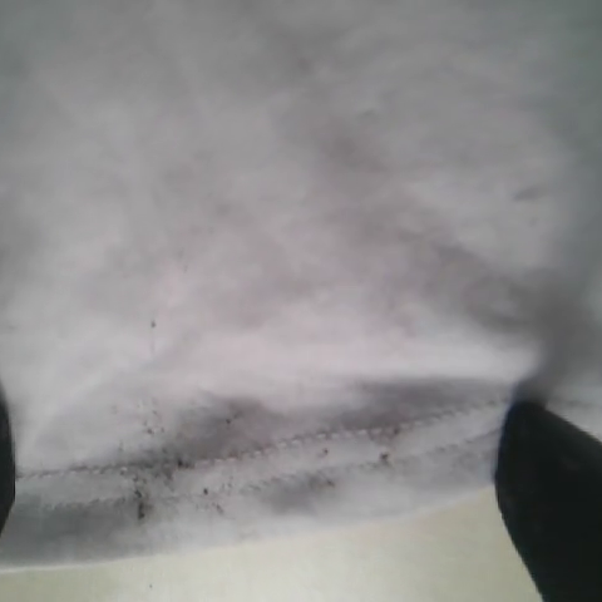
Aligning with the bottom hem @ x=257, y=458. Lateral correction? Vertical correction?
right 0.1 cm, down 0.4 cm
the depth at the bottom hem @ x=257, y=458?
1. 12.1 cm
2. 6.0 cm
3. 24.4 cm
1
